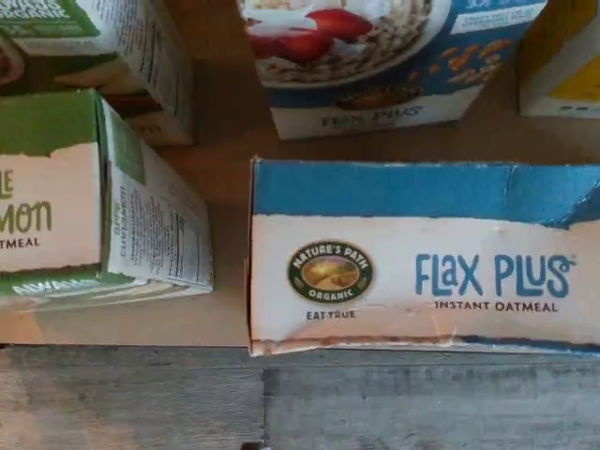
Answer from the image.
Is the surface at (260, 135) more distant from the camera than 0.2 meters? yes
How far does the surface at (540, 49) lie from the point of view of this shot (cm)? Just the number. 36
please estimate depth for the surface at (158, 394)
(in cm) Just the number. 46
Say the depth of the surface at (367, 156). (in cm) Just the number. 40
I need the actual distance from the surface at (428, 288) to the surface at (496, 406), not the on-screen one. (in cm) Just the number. 31
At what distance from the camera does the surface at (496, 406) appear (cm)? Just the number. 46
